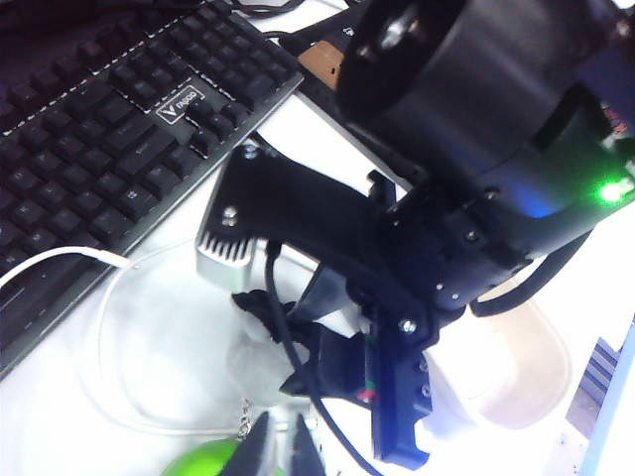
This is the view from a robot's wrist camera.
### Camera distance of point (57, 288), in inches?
Approximately 10.8 inches.

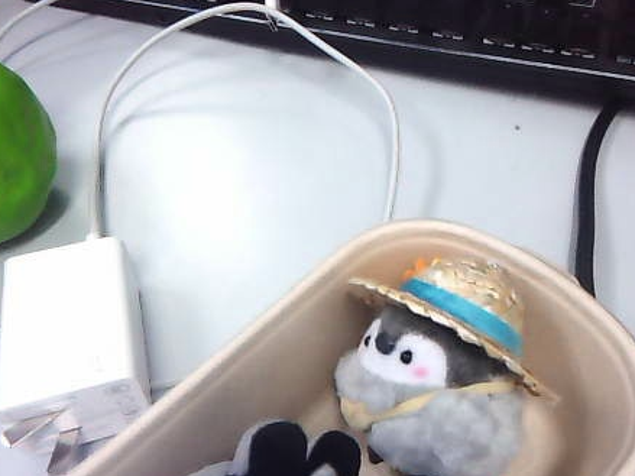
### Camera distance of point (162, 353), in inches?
Approximately 10.3 inches.

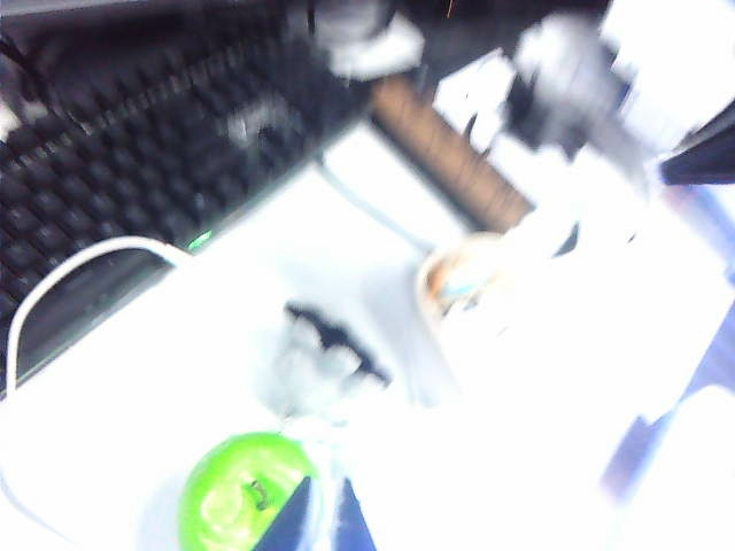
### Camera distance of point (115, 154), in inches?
Approximately 14.1 inches.

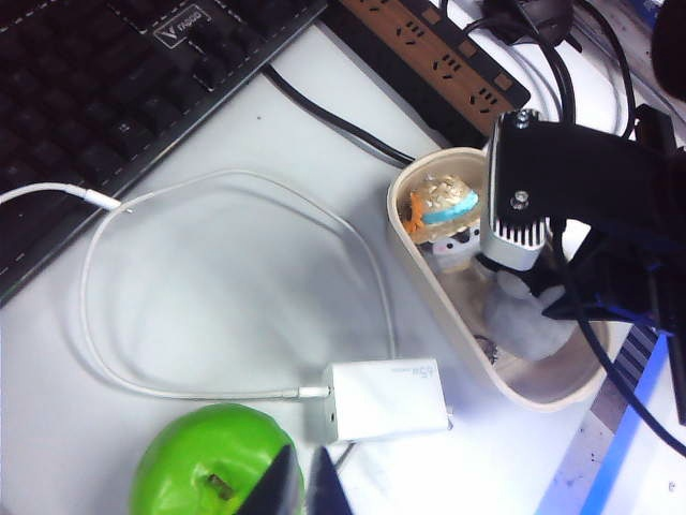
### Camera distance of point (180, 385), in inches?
Approximately 11.1 inches.

